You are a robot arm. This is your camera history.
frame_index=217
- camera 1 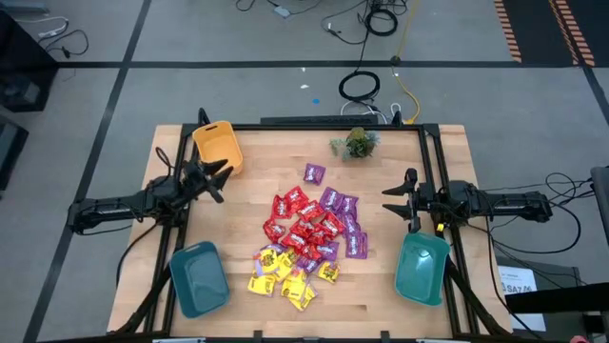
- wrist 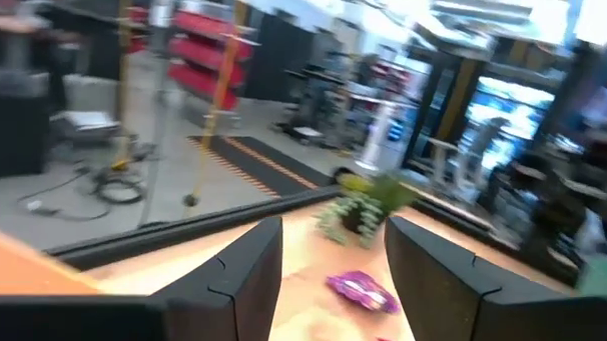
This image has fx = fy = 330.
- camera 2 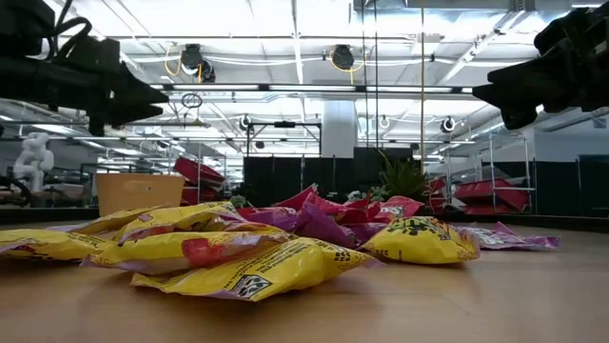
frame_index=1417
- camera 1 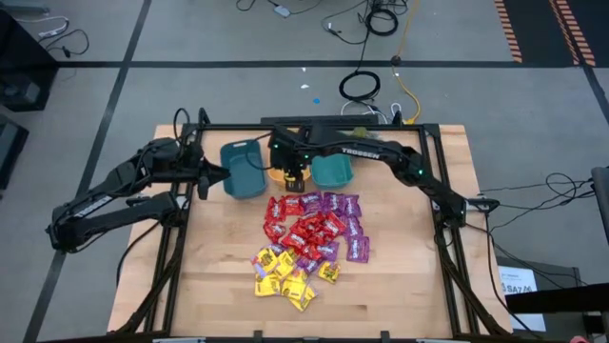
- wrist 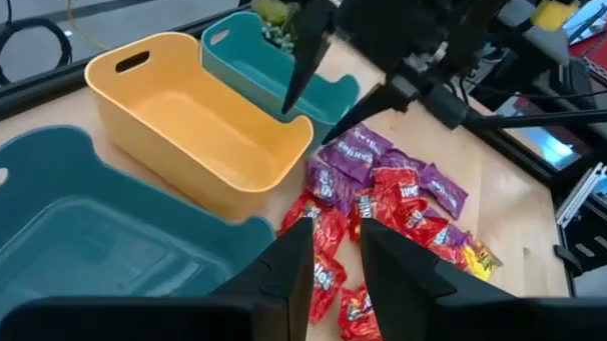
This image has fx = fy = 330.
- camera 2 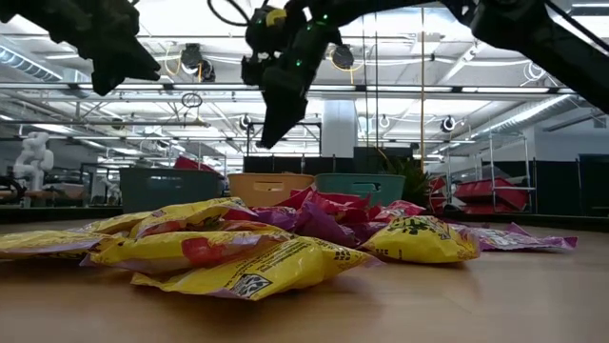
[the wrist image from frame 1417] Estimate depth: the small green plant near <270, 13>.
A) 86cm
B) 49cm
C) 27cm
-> B)
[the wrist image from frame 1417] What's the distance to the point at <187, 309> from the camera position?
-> 3cm
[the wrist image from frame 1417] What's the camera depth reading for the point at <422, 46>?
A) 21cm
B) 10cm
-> A)
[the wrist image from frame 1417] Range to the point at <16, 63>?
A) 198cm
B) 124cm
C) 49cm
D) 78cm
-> B)
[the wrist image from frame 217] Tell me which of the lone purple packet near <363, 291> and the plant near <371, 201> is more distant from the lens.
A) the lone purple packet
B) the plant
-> B)
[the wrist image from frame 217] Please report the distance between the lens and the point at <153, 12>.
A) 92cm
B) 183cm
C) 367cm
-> C)
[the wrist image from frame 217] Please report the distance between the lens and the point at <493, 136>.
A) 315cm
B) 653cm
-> A)
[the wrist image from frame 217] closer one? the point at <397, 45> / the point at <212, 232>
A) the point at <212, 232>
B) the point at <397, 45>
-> A)
